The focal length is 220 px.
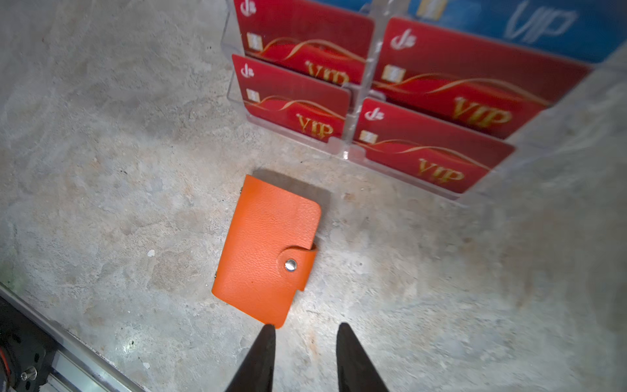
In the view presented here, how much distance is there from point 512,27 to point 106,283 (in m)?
0.369

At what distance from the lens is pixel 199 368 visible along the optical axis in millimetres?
218

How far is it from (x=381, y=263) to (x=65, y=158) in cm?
35.1

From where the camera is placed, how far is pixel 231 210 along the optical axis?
0.208 metres

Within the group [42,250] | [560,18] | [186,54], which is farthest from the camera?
[42,250]

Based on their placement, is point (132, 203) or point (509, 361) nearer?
point (509, 361)

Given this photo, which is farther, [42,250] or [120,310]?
[42,250]

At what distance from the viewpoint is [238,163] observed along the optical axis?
0.204 meters

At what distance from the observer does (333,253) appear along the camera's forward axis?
0.189 metres

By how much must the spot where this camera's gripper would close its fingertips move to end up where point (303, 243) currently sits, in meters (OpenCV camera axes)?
(0.001, -0.026, 0.084)

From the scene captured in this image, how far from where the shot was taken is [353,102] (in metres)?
0.138

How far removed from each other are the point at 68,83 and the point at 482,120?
388mm

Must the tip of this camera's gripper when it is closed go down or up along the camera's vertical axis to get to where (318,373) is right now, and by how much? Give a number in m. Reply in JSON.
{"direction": "down", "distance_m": 0.084}

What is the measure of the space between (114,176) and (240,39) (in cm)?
19.3

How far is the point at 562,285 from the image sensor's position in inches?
6.12

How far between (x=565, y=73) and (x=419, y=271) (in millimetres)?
130

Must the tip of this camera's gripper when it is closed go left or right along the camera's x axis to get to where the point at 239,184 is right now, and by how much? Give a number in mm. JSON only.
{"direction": "left", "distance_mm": 58}

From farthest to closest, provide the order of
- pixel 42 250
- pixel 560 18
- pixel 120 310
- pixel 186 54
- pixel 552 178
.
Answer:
pixel 42 250, pixel 120 310, pixel 186 54, pixel 552 178, pixel 560 18

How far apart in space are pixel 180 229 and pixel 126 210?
0.067 m

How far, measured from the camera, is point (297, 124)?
17.5 cm

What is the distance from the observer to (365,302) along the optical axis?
18.4 cm

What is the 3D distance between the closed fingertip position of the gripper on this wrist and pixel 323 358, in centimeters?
12.3

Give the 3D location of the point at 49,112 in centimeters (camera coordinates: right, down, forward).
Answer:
(-28.6, -10.6, 24.8)

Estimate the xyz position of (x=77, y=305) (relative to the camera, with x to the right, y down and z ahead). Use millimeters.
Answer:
(-255, 99, 248)

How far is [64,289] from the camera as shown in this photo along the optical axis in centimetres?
25.1

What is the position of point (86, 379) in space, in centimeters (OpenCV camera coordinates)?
(-24.4, 17.6, 24.5)
